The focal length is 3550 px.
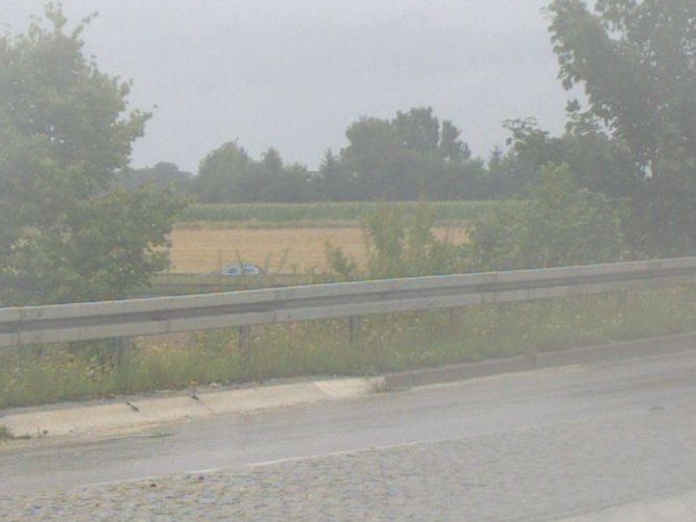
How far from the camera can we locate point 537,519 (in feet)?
55.3

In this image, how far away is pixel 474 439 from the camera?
2249 centimetres

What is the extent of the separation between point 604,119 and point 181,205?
1294cm

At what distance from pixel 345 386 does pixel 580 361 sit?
176 inches

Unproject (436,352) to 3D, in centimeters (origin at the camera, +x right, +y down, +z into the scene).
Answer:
(80, 83, 3263)

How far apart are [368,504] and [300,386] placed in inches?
501

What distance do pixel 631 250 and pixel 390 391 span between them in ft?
39.1

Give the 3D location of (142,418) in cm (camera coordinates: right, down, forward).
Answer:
(-161, 122, 2774)

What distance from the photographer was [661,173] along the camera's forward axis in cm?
4971

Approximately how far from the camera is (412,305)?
32902 millimetres

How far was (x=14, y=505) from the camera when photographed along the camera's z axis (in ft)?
57.9

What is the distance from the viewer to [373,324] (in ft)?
108

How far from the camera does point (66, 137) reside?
122 ft

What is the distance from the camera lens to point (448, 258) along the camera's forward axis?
39373 mm

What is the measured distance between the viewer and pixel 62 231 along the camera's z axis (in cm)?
3662

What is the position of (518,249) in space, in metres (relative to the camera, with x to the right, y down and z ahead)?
(2.03, -0.13, 42.58)

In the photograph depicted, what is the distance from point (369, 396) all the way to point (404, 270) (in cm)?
871
